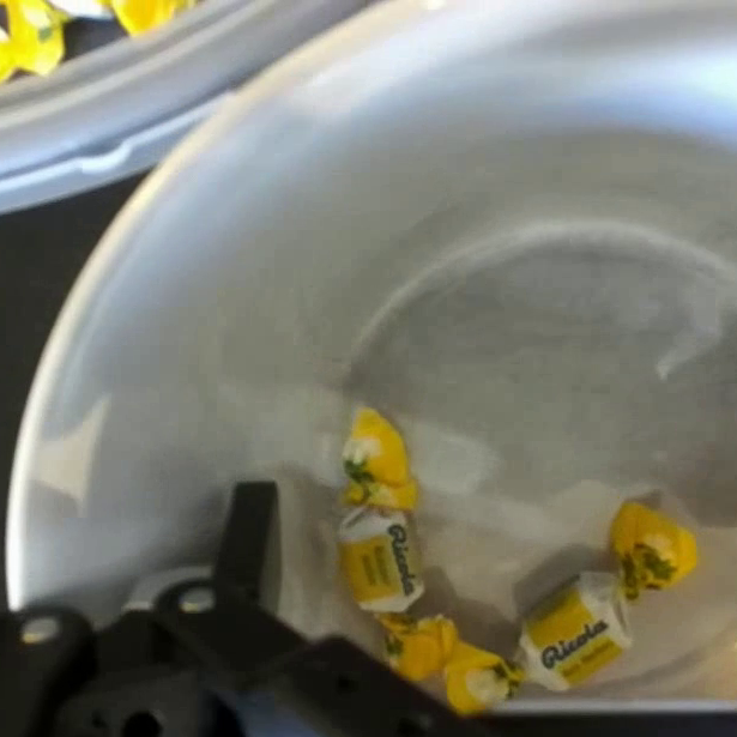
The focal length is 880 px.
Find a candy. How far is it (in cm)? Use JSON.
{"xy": [577, 636], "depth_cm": 17.9}
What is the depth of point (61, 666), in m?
0.101
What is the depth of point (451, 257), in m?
0.168
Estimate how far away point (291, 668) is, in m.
0.093
